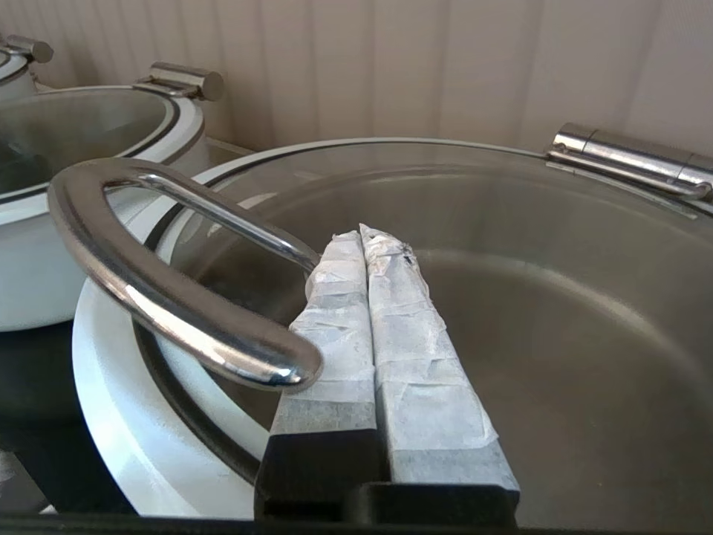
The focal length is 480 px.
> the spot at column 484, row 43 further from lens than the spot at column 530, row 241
yes
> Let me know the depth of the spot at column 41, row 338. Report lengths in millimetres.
387 mm
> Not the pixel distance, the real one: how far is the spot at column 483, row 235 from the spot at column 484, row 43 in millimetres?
168 mm
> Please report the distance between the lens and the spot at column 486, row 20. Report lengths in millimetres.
387 mm
